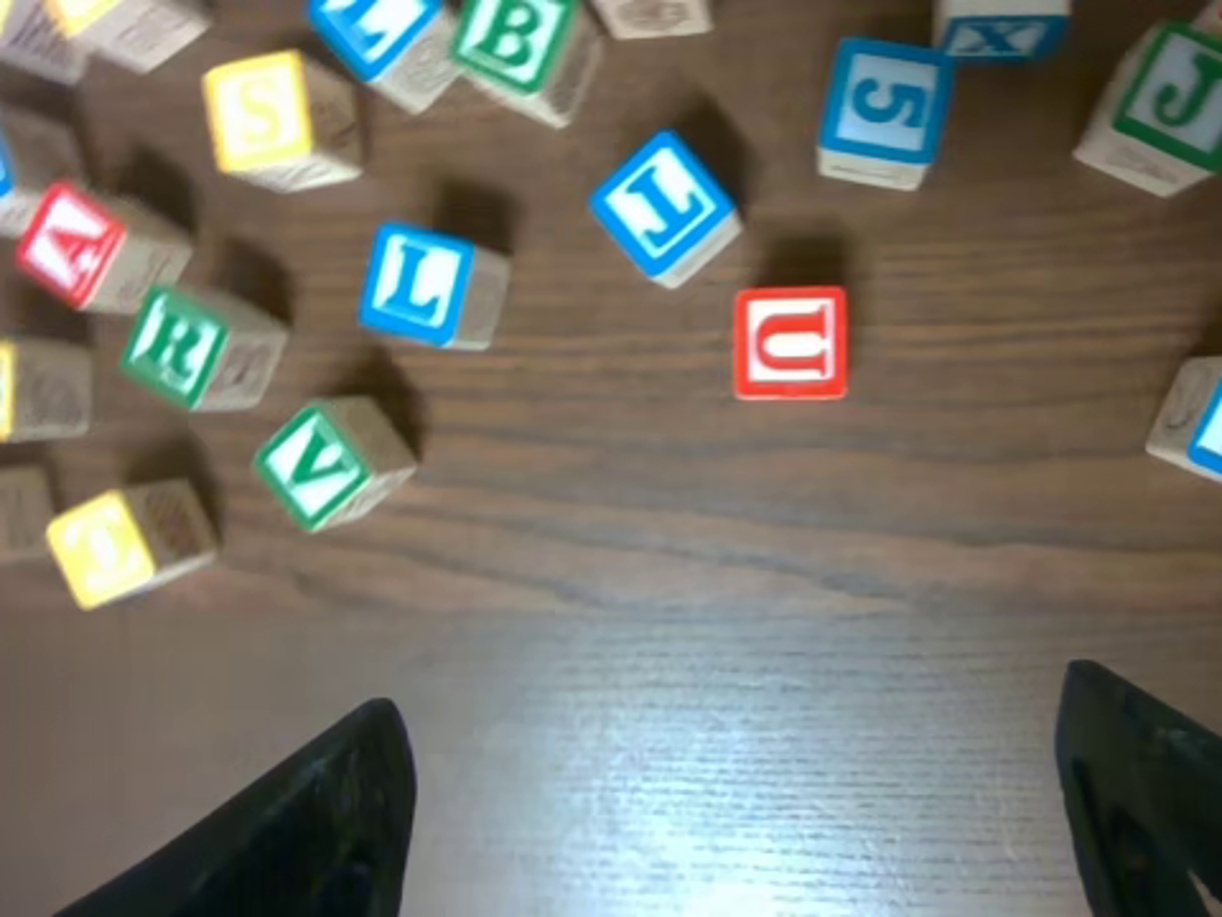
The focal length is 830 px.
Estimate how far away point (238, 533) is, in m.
0.29
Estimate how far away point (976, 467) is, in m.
0.25
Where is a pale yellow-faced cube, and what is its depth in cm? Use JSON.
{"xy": [286, 131], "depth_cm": 24.1}
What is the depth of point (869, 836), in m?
0.27
